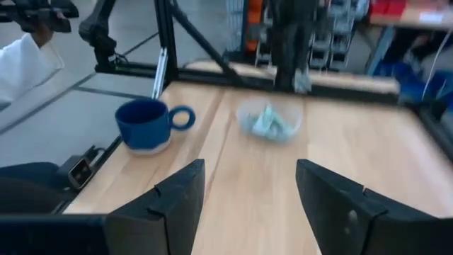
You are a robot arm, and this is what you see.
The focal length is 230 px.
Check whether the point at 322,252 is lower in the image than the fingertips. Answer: Yep
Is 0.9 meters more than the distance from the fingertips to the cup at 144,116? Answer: Yep
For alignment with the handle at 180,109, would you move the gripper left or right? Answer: left
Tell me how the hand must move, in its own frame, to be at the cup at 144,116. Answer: 0.196 meters to the left / 0.097 meters down / 0.388 meters forward
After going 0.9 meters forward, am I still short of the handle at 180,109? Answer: Nope
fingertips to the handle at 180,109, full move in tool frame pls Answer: 0.115 meters to the left / 0.080 meters down / 0.387 meters forward
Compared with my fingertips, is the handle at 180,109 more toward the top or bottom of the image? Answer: Top
